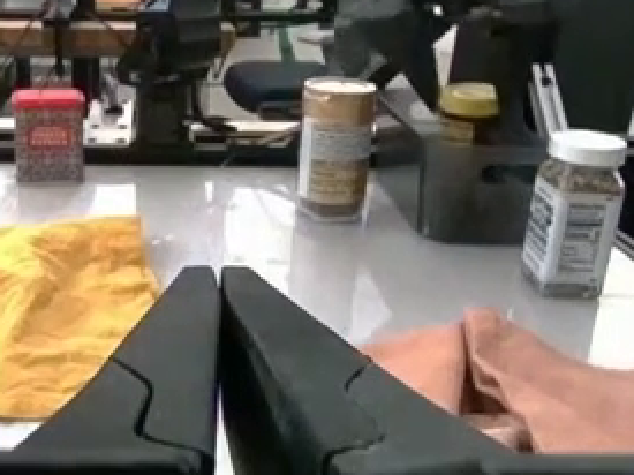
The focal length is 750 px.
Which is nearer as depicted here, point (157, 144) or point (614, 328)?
point (614, 328)

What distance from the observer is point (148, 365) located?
7.3cm

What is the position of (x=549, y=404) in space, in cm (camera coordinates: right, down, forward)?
(9.9, 7.3, 36.6)

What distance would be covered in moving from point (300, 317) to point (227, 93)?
2.77m

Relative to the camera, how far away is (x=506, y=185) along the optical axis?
1.987ft

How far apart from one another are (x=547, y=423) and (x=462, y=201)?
0.28 metres

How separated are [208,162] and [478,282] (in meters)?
0.31

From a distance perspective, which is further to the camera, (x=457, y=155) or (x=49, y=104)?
(x=49, y=104)

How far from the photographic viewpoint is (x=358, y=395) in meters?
0.07

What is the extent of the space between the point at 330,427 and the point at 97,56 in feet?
5.69

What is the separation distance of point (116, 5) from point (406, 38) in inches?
55.63

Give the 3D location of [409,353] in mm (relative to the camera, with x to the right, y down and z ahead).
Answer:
(46, 61, 424)

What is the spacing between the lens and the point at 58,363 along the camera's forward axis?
1.305 feet

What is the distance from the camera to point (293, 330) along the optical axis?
0.276 ft

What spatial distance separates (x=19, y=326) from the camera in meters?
0.41

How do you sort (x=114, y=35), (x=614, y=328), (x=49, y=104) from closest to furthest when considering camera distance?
1. (x=614, y=328)
2. (x=49, y=104)
3. (x=114, y=35)

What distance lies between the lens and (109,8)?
1776 millimetres

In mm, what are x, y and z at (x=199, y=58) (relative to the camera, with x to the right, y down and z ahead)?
(-115, -176, 720)

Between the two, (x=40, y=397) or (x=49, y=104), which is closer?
(x=40, y=397)

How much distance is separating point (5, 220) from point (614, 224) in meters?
0.45

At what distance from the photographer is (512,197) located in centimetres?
61.2

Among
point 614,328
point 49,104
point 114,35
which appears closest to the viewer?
point 614,328

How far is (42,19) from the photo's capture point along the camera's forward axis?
160.9 cm
